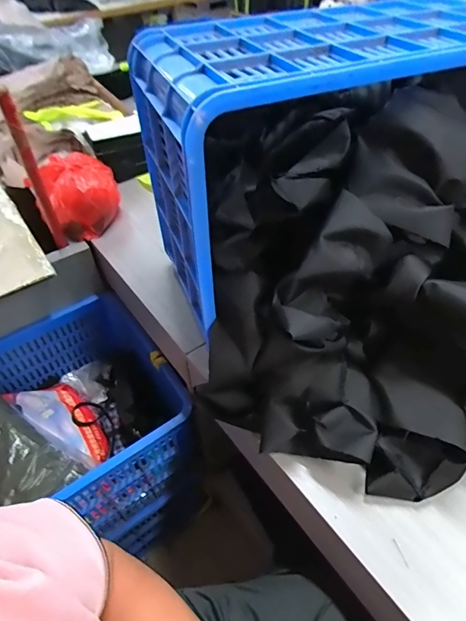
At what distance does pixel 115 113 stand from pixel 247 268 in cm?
104.8

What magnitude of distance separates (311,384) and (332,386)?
0.027 metres

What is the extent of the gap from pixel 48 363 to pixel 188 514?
1.933ft

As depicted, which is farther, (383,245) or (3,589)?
(383,245)

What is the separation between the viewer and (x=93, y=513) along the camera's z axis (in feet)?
2.468

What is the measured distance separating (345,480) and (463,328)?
0.246 m

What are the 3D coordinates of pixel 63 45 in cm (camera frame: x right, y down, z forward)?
(-70.6, -110.0, 160.8)

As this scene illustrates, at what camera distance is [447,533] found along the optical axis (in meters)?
0.474

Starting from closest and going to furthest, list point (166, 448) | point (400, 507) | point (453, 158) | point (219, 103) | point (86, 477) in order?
point (219, 103)
point (453, 158)
point (400, 507)
point (86, 477)
point (166, 448)

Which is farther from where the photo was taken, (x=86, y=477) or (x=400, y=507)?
(x=86, y=477)

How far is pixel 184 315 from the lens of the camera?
70.2 centimetres

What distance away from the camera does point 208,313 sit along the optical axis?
521 millimetres

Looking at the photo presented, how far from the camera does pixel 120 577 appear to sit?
38.1 cm

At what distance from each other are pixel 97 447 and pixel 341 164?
2.554 feet

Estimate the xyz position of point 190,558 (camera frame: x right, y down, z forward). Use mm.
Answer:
(-121, 706, 1101)

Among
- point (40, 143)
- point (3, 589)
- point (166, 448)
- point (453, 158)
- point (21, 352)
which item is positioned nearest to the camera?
point (3, 589)

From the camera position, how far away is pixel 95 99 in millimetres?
1266

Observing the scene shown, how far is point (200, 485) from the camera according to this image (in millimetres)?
1135

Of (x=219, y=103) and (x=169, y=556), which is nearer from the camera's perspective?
(x=219, y=103)

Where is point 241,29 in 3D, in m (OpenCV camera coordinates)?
(0.012, -0.405, 0.558)

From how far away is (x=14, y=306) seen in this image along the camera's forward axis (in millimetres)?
791

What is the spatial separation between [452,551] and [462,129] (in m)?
0.492

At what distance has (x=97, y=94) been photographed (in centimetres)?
131.1
